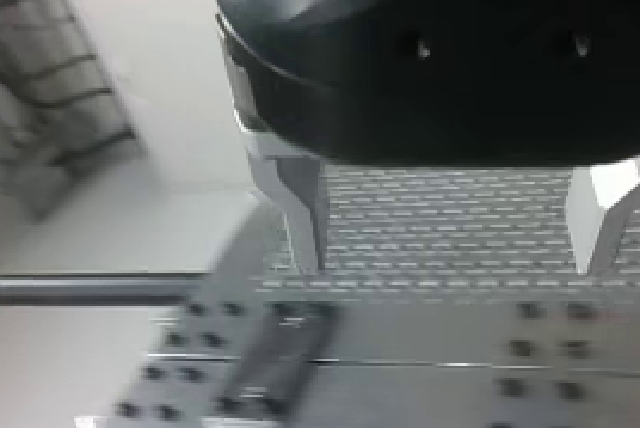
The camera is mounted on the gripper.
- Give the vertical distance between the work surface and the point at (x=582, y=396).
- approximately 0.0 centimeters
